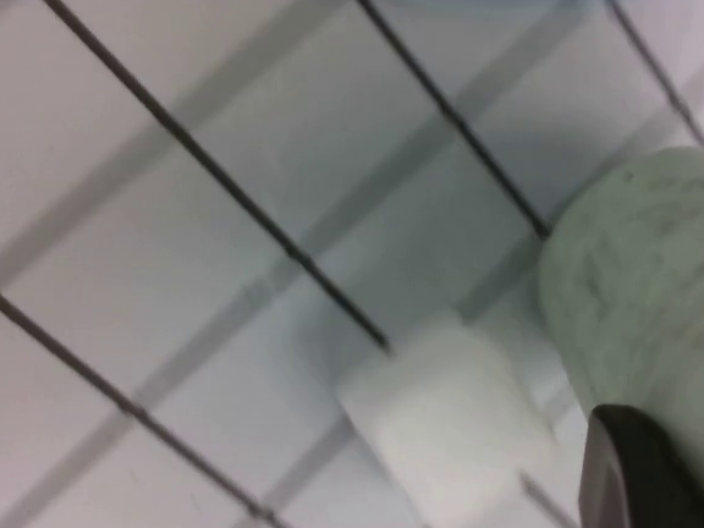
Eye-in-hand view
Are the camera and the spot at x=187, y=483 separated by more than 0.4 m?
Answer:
No
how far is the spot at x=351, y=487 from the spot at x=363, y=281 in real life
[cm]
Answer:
Looks like 5.7 cm.
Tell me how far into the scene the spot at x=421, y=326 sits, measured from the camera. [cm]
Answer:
About 20.4 cm from the camera.
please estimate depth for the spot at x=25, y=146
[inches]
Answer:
That's 6.7 in.
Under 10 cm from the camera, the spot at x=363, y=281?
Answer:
No
